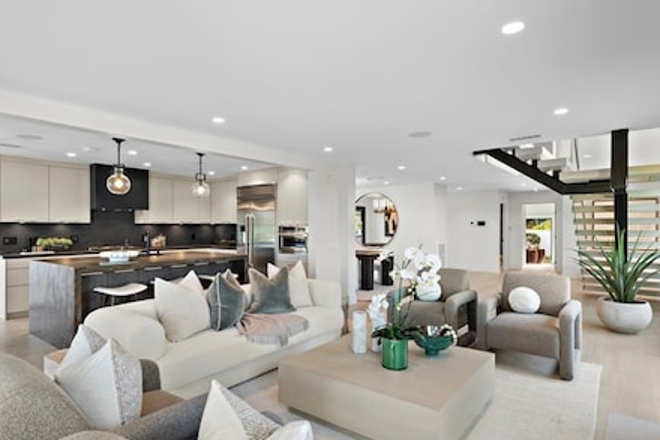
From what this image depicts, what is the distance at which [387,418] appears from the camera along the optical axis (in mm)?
2221

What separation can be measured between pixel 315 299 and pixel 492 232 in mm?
8115

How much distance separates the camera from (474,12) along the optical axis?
2041mm

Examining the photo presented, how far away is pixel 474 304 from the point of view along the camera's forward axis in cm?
437

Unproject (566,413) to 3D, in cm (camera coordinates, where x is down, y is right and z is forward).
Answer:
(139, 169, 283)

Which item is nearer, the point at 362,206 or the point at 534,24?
the point at 534,24

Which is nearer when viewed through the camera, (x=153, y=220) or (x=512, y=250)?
(x=153, y=220)

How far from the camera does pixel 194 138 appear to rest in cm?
444

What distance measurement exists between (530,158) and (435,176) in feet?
6.16

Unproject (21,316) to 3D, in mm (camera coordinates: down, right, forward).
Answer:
(1445, -4623, 5584)

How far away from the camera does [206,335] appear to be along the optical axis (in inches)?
125

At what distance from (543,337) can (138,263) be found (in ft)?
13.9

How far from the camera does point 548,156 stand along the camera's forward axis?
7.32 meters

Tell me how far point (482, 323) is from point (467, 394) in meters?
1.66

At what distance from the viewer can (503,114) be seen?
153 inches

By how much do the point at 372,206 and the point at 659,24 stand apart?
414 inches

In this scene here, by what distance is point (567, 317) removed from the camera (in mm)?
3401

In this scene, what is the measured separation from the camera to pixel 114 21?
2064mm

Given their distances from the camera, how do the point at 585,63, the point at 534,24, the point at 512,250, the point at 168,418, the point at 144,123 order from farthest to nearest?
the point at 512,250
the point at 144,123
the point at 585,63
the point at 534,24
the point at 168,418

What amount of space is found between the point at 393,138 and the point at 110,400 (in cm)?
423

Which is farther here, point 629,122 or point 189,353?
point 629,122

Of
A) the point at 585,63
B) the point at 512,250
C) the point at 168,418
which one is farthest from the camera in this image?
the point at 512,250

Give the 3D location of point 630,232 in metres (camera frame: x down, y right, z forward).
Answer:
(0.22, 5.21, 6.95)
